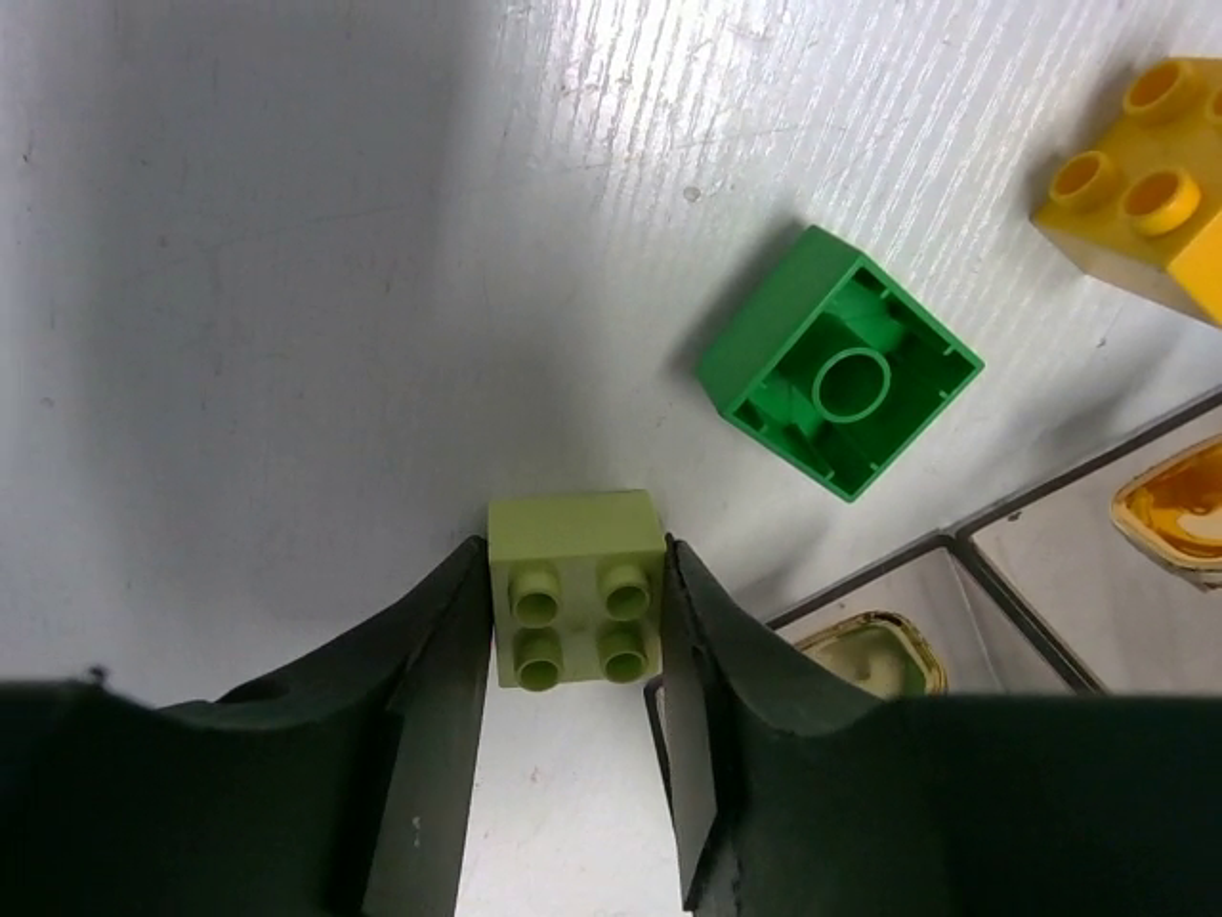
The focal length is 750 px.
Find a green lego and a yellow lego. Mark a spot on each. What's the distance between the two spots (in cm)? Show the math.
Green lego: pixel (829, 367), depth ≈ 11.7 cm
Yellow lego: pixel (1131, 211), depth ≈ 11.1 cm
Offset in the image plane ≈ 5.0 cm
Depth offset = 11.7 - 11.1 = 0.6 cm
Total distance = sqrt(offset in the image plane^2 + depth offset^2) = sqrt(5.0^2 + 0.6^2) = 5.0 cm
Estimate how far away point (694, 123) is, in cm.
11.5
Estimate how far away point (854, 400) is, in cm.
12.3
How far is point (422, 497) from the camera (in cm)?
14.2
